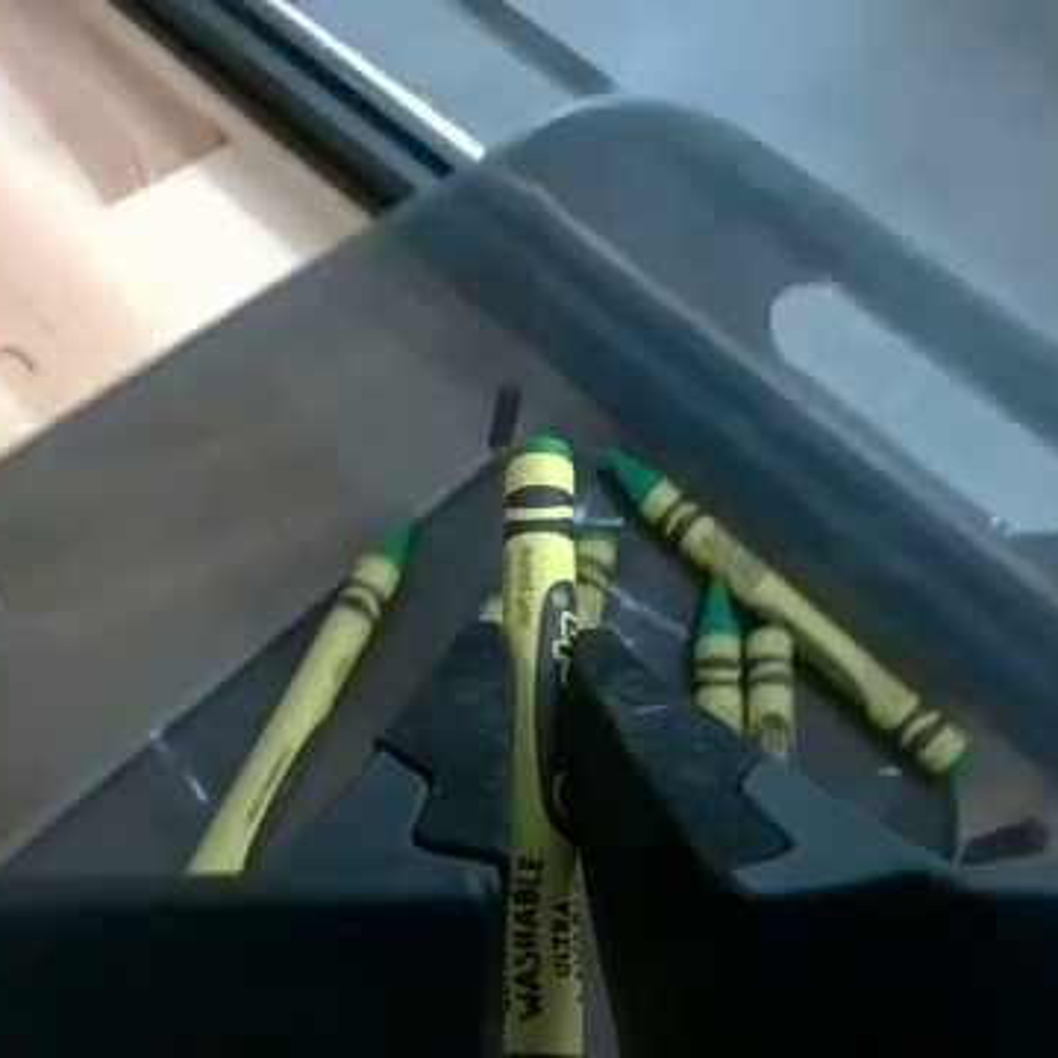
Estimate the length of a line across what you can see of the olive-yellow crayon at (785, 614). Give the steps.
True span ≈ 9.3 cm
Edge pixels: (610, 462), (963, 768)
Span in the image = √((963 − 610)² + (768 − 462)²) = 467 px
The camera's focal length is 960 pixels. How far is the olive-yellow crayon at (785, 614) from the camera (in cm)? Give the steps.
Distance from the camera = focal length × true span / span in the image = 960 × 9.3 / 467 = 19.1 cm
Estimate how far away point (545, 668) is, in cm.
10.0
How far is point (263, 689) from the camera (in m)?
0.182
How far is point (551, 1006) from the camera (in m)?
0.087
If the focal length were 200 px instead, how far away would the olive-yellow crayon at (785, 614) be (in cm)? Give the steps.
Distance from the camera = focal length × true span / span in the image = 200 × 9.3 / 467 = 4.0 cm
